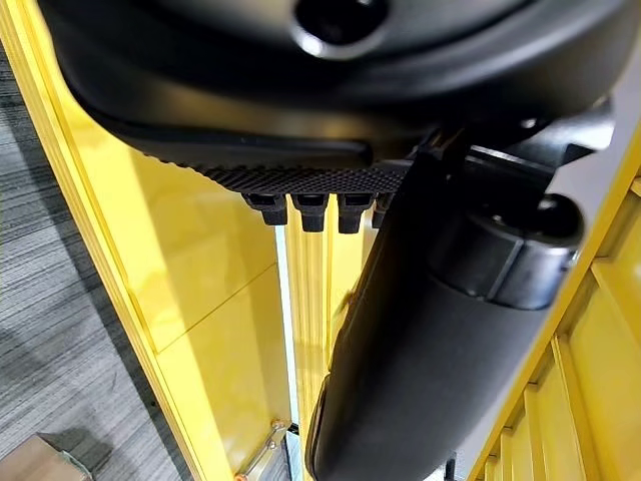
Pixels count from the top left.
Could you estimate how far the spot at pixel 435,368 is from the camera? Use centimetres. 7
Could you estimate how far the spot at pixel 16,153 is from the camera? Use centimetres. 51
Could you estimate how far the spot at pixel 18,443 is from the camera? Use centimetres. 60
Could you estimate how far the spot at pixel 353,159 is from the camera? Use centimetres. 6
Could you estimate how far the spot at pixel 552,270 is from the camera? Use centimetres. 5
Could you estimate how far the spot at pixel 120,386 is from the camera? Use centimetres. 78
